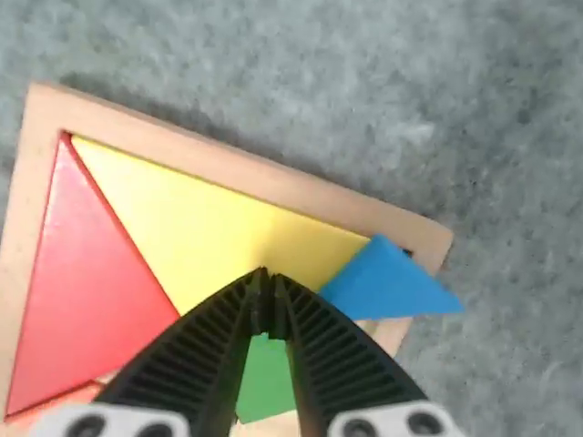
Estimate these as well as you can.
(1) Along the viewing direction, how far away is the blue triangle at [387, 282]? (in centimeters) No need to be exact. Number only.
Solution: 12
(2) Let me know the depth of the spot at [258, 194]. (in centimeters) No need to be exact. Number only.
Solution: 12
(3) Distance of the spot at [148, 94] relative to the spot at [418, 332]? (in centimeters) No need to be exact. Number only.
Solution: 12
(4) What's the z-distance of the square wooden tray at [228, 161] from the camera? (in centimeters) No need to be exact. Number only.
Solution: 11
(5) Kindly provide the distance between the blue triangle at [387, 282] and the yellow triangle at [209, 227]. (in centimeters) No need to be exact. Number only.
Solution: 5
(6) Report the point-to-point distance between the square wooden tray at [228, 161] and the spot at [364, 94]. (in centimeters) No need to be exact. Number only.
Solution: 4
